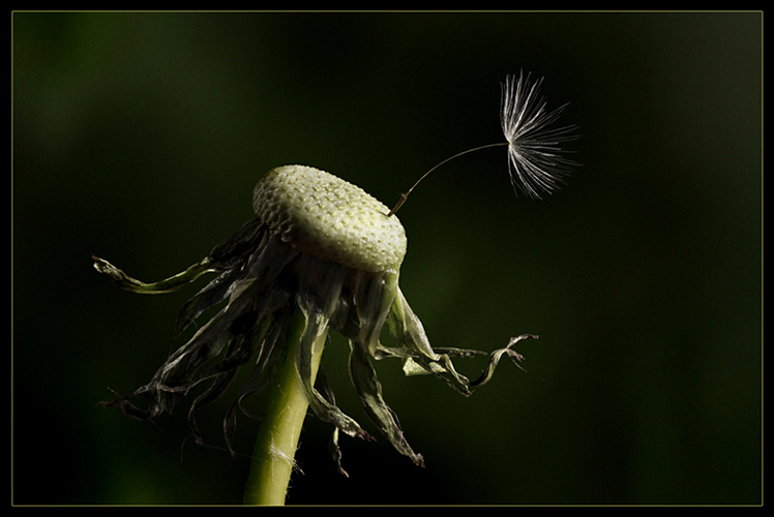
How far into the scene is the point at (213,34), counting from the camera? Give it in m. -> 0.079
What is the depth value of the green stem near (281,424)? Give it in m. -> 0.067
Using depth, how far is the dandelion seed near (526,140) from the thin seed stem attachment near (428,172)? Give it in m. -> 0.011
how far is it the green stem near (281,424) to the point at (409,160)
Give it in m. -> 0.026
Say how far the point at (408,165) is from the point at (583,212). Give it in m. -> 0.015
